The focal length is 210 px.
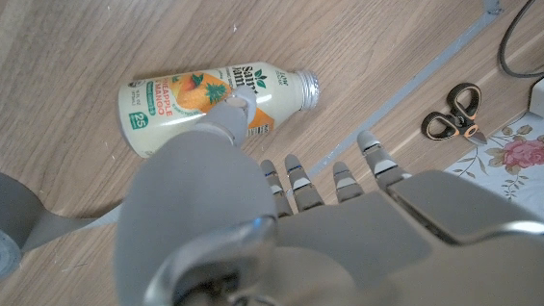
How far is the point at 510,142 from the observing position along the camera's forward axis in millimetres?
442

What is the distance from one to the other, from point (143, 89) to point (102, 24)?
68mm

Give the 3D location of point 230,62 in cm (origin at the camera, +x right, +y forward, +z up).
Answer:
(-4.4, 22.7, 8.8)

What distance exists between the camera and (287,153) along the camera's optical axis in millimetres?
323

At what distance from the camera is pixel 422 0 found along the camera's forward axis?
247mm

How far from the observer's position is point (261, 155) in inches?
12.26

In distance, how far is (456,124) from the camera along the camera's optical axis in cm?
39.1

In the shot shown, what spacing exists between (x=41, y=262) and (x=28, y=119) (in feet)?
0.761

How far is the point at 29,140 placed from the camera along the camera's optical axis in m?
0.217

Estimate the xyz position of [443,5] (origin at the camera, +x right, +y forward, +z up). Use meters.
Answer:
(0.205, 0.258, 0.162)

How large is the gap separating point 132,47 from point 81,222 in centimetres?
23.8

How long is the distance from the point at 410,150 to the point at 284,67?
316 mm

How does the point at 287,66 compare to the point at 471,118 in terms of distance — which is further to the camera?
the point at 471,118

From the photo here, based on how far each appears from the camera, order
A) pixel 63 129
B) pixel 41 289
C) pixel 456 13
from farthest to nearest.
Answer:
1. pixel 41 289
2. pixel 456 13
3. pixel 63 129

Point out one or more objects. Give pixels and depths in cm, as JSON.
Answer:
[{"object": "scissors", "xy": [453, 114], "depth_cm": 37.7}]

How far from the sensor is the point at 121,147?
9.74 inches

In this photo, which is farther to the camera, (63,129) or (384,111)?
(384,111)

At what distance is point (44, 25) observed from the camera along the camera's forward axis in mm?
173
